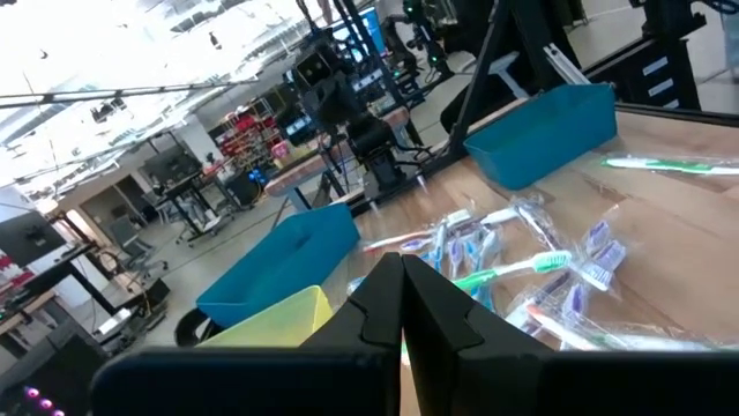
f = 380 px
How far does the spot at pixel [298, 73] lie from the point of view of this shot?
A) 0.35 meters
B) 0.58 meters
=> B
Work out which of the spot at pixel [127, 65] and the spot at pixel [598, 210] is closer to the camera.
A) the spot at pixel [127, 65]
B) the spot at pixel [598, 210]
=> B
How much more distant from the viewpoint is the spot at pixel [117, 212] than the spot at pixel [456, 329]?
A) 22.15 meters
B) 13.25 meters
C) 4.74 meters
D) 7.92 meters
=> C
Tell me how far into the scene the spot at pixel [270, 35] sits, measured from the camera.
A) 4.62 meters
B) 10.01 meters
=> A
how far apart the spot at pixel [298, 73] and the spot at pixel [21, 182]
A) 20.93 meters
B) 41.73 meters
C) 5.27 meters
D) 10.50 meters
=> C
